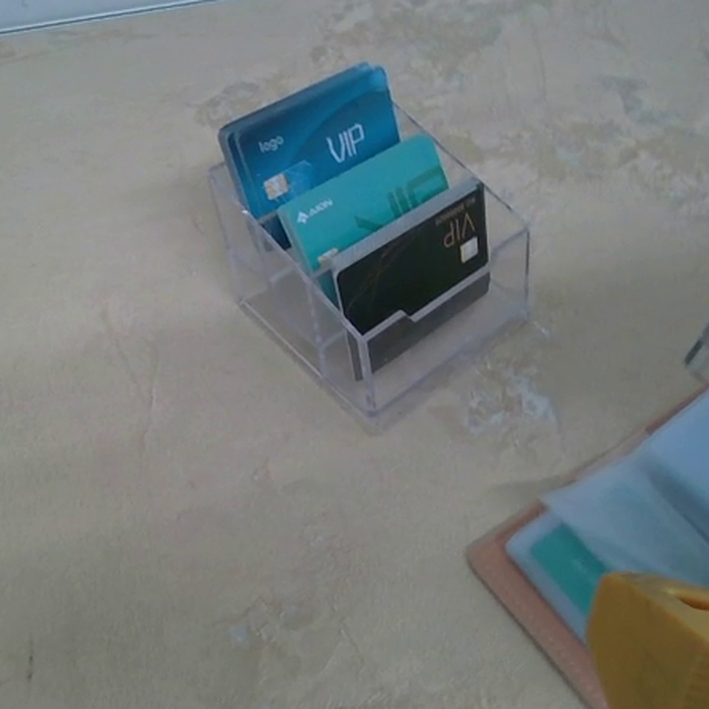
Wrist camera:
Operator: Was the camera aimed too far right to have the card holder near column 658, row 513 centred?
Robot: no
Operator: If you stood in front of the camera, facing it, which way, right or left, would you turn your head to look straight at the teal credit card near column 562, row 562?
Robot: left
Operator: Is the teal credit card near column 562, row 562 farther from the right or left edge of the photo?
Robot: left
